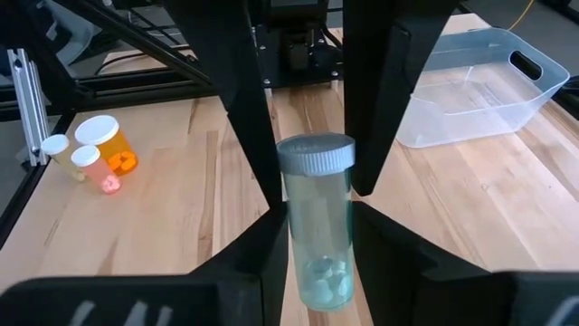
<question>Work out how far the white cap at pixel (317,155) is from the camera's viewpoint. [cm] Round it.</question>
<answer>9 cm</answer>
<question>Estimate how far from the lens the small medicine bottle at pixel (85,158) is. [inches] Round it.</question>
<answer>12 in</answer>
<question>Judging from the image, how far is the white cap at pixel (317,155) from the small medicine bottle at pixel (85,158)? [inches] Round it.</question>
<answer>13 in</answer>
